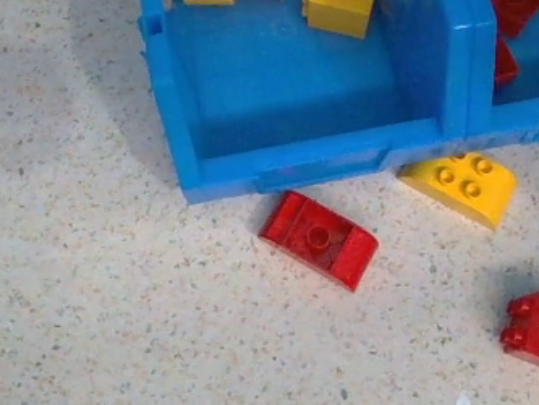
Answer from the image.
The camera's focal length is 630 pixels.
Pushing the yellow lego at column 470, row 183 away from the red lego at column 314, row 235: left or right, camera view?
right
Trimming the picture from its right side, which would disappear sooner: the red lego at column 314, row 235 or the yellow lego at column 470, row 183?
the yellow lego
